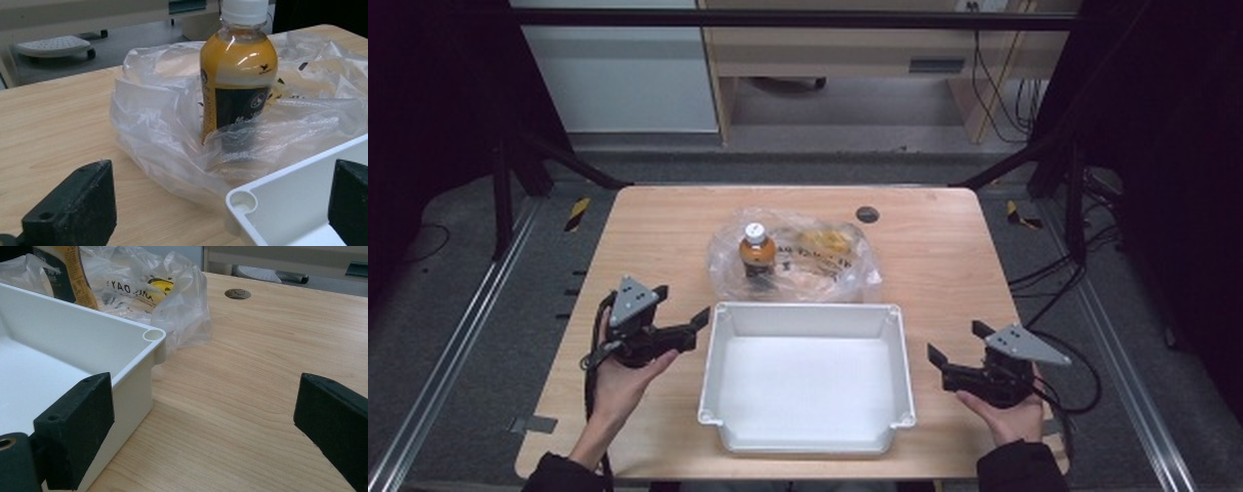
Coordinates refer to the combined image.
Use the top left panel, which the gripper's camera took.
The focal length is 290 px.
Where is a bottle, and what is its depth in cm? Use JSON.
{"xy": [237, 74], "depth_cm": 19.7}
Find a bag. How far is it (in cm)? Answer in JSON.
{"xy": [322, 100], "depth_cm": 20.9}
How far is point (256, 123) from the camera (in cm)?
20.5
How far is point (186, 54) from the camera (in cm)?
33.4
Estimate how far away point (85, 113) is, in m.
0.368
